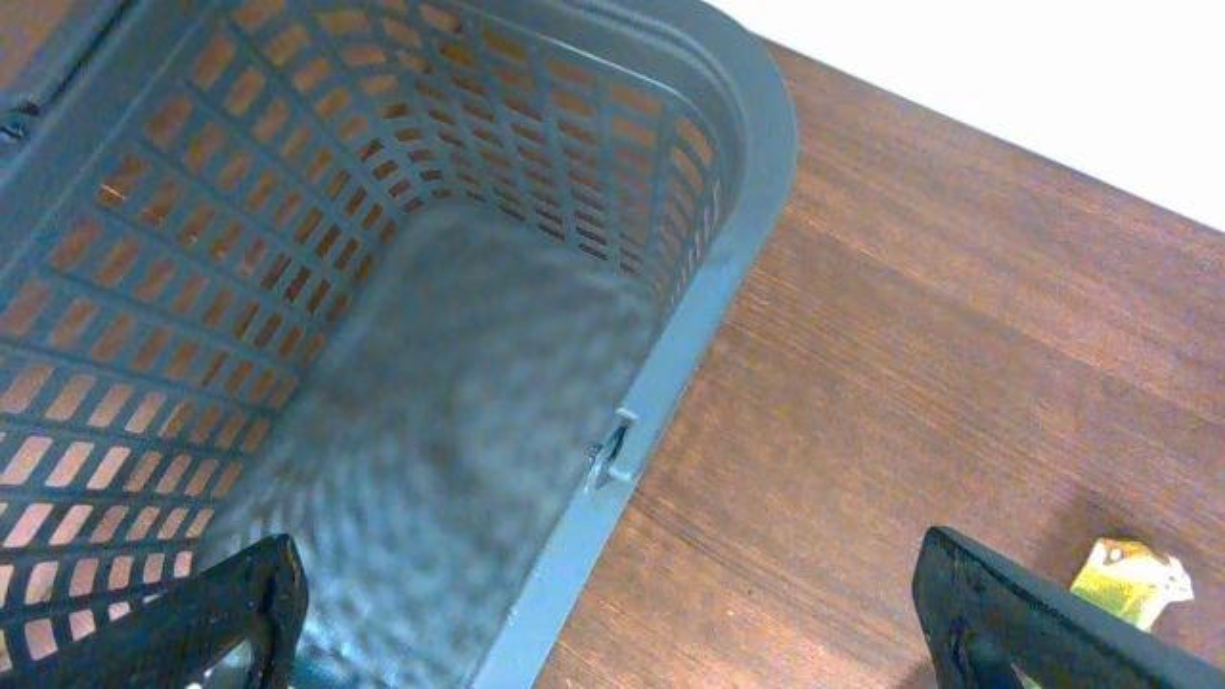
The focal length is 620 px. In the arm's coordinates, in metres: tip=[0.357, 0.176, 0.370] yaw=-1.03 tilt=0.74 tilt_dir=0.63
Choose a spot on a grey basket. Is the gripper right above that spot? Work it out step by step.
Grey basket: at (745, 134)
Going straight down, the gripper lands at: (653, 532)
Gap right in the image ≈ 0.038 m
Gap up in the image ≈ 0.138 m
Image right, in the arm's axes = (cos(yaw), sin(yaw)) = (cos(-1.03), sin(-1.03)) = (0.515, -0.857)
Image up, in the arm's axes = (-sin(yaw), cos(yaw)) = (0.857, 0.515)
Move = gap right × image right + gap up × image up = 0.038 × (0.515, -0.857) + 0.138 × (0.857, 0.515) = (0.138, 0.039) m
Goal = tip + move = (0.357, 0.176) + (0.138, 0.039) = (0.495, 0.215) m
Distance to move = √(0.138² + 0.039²) = 0.143 m
Lined up (within 0.02 m)? 0.143 ≥ 0.02, so no
